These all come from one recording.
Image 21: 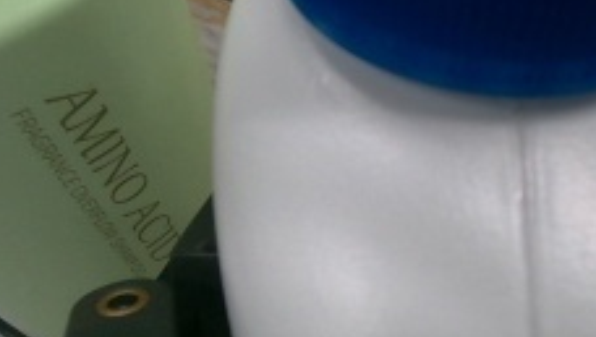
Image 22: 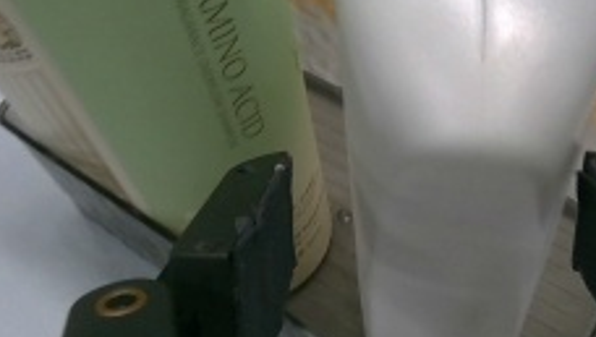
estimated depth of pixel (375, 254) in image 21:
2.5 inches
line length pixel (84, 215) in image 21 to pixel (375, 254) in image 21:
3.0 inches
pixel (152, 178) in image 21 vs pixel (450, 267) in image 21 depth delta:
2.6 inches
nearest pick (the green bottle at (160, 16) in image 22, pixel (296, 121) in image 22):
the green bottle at (160, 16) in image 22
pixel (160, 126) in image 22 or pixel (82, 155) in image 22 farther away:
pixel (82, 155) in image 22
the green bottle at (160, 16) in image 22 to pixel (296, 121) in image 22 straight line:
2.8 inches
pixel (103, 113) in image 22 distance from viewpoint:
6.8 inches
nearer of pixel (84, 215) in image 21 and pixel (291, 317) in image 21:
pixel (291, 317) in image 21
